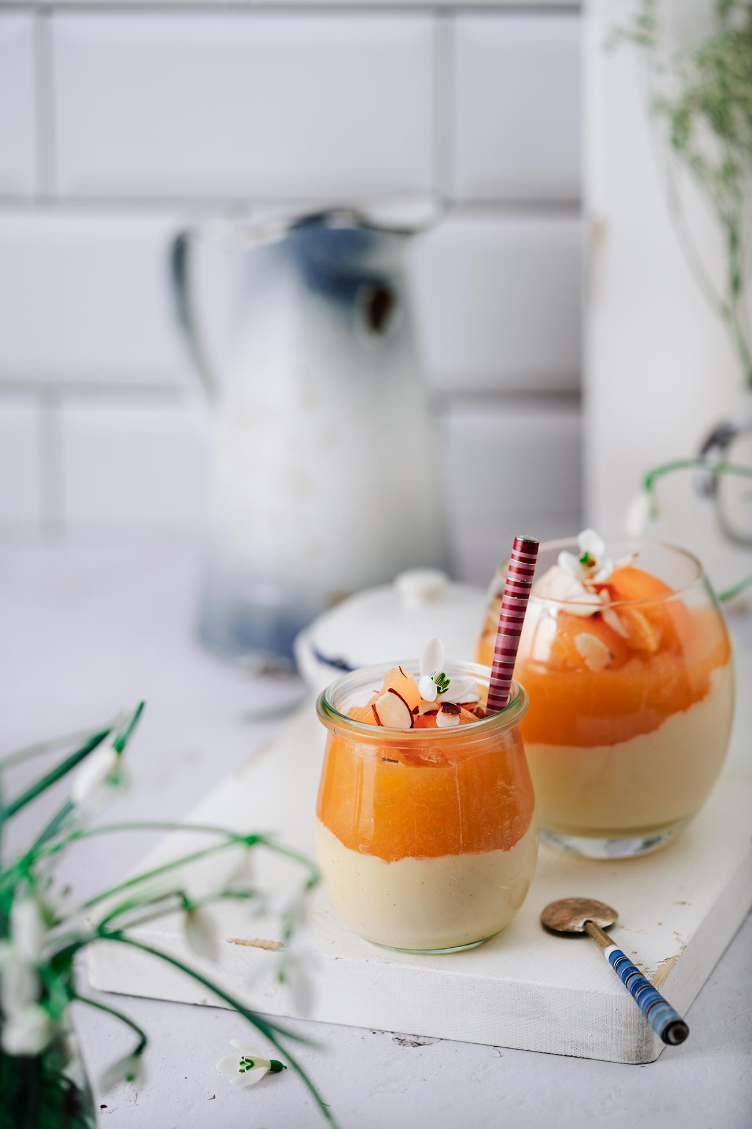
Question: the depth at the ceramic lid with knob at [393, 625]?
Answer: 0.694 meters.

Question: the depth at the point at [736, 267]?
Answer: 0.823 meters.

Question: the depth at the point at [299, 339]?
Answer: 0.790 meters.

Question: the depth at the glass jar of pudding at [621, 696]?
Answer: 0.560 meters.

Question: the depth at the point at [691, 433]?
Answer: 0.857 meters.

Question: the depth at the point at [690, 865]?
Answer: 0.584 meters.

